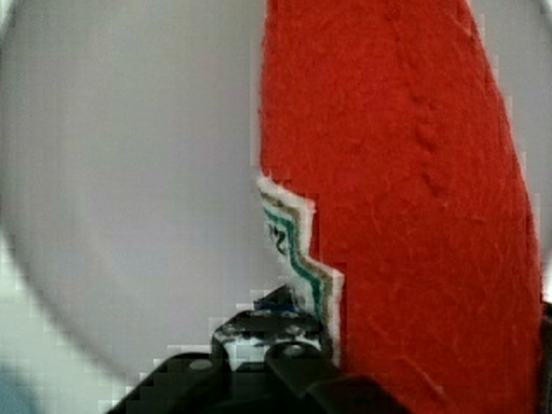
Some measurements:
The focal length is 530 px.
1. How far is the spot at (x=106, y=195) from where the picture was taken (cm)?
21.4 centimeters from the camera.
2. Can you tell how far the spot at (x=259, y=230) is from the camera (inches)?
Roughly 8.5 inches.
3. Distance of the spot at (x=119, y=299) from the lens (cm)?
The spot at (x=119, y=299) sits about 21.4 centimeters away.
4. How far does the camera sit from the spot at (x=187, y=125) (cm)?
It's roughly 21.5 centimeters from the lens.
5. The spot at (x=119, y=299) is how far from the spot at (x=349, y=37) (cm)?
Around 13.8 centimeters.
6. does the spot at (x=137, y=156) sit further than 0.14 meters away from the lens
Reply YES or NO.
YES
